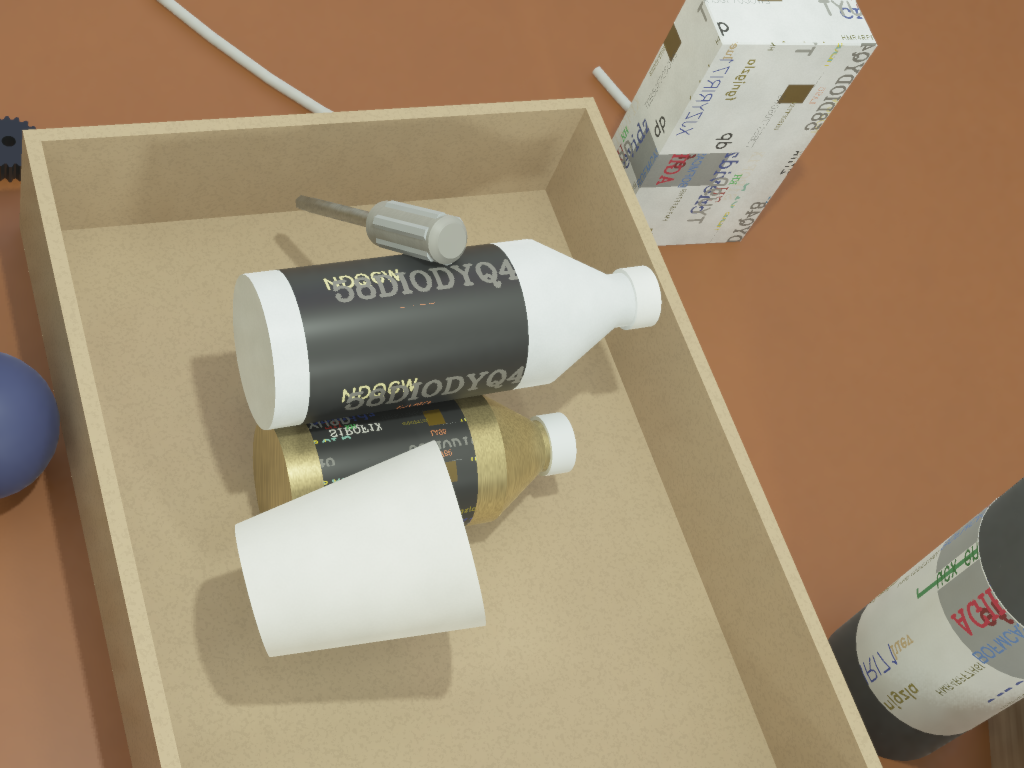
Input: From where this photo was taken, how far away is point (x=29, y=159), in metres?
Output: 0.689
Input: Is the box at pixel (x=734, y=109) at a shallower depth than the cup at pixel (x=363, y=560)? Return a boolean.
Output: False
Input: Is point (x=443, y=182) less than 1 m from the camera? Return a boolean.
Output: True
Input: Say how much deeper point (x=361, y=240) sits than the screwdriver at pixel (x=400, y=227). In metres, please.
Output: 0.142
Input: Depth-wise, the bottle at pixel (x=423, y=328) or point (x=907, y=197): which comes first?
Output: bottle at pixel (x=423, y=328)
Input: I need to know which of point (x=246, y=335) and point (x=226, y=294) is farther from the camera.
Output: point (x=226, y=294)
